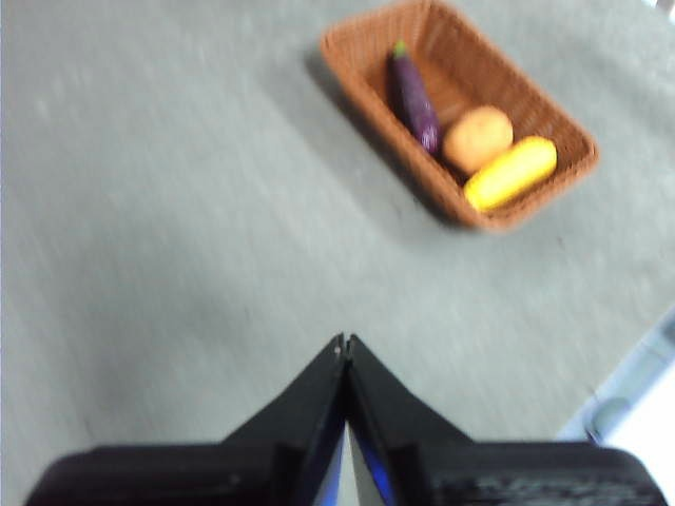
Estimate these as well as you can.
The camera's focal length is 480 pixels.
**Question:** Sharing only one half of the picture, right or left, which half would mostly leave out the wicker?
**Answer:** left

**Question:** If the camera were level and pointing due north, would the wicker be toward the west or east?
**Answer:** east

